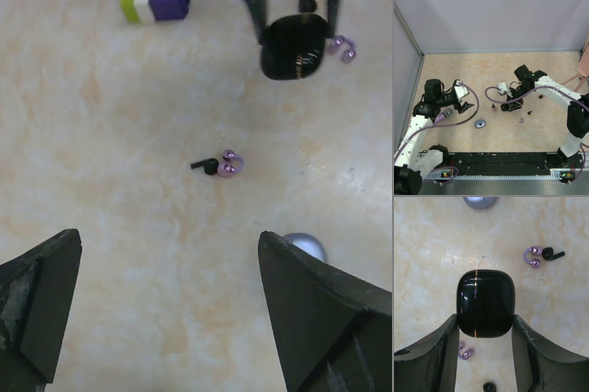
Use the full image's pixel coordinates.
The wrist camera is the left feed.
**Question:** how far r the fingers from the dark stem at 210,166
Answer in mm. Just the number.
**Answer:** 229

